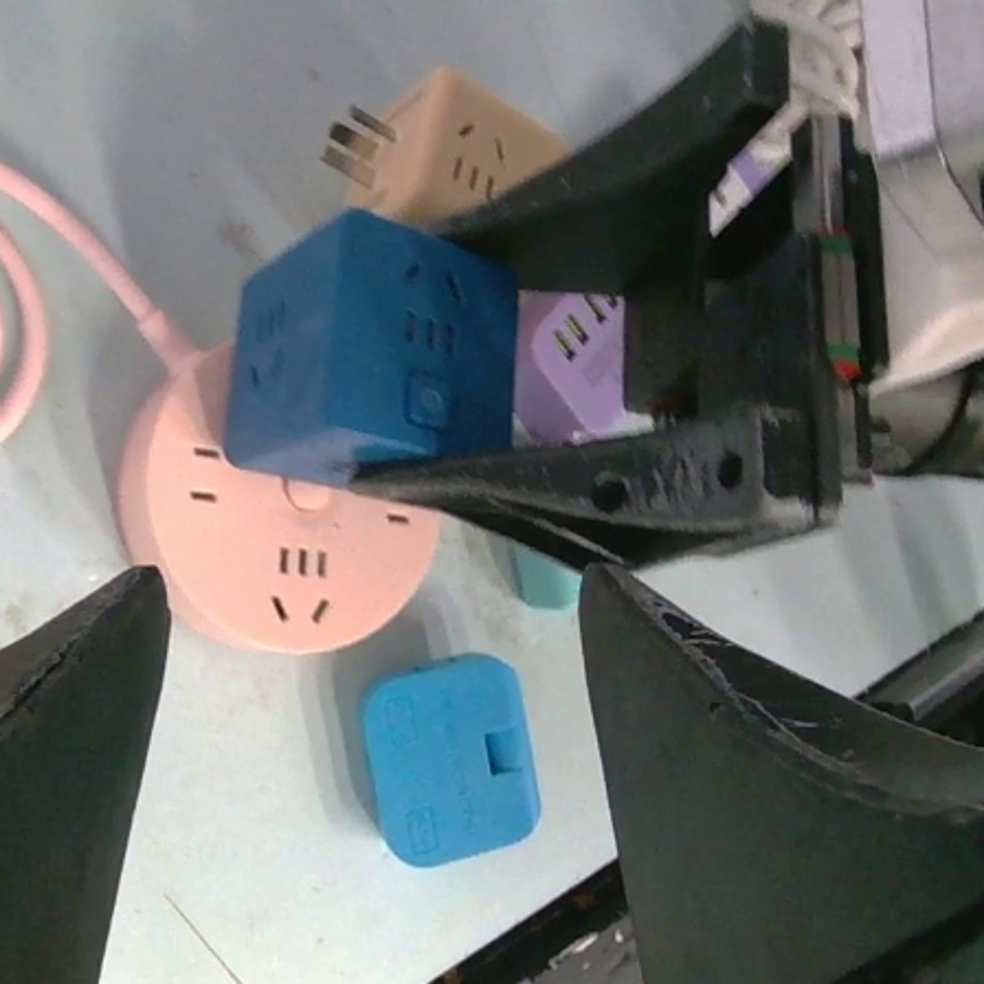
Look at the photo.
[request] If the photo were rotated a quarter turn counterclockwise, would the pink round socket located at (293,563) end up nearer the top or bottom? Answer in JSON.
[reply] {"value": "bottom"}
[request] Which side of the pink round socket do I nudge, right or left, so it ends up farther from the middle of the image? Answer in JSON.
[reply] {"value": "right"}
